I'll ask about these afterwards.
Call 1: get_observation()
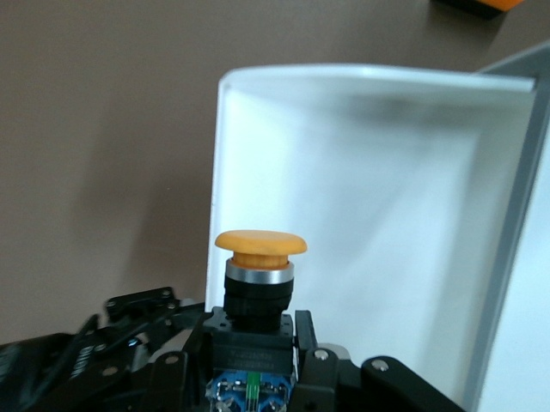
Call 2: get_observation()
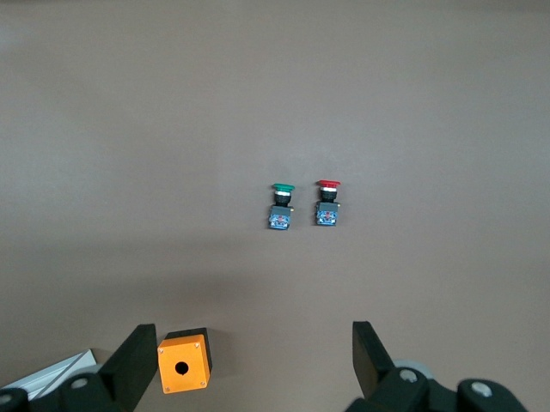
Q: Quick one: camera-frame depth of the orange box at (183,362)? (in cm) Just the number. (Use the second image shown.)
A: 56
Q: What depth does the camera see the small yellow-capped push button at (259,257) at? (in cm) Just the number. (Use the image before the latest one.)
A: 13
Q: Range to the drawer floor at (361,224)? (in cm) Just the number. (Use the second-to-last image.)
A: 24
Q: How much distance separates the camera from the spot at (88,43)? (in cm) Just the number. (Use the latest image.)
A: 58
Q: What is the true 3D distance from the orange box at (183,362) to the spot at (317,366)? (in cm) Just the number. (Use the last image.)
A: 24
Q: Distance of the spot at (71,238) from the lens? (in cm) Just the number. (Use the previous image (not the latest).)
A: 48
